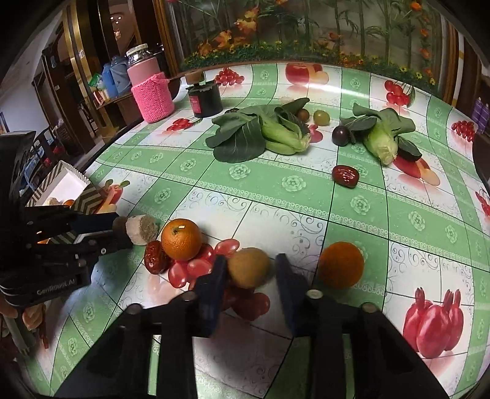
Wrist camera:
Question: Would a gripper nudging the red date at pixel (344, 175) straight to the image's closest side edge push it right or left?
Answer: right

Question: To push the red date off the farther of the photo's left and right edges, which side of it do I poke, left or right?
Answer: right

Question: With two side-by-side cameras at this spot, which would have the bigger pixel offset between views: the red date or the tan round fruit at pixel (249, 266)?
Answer: the tan round fruit

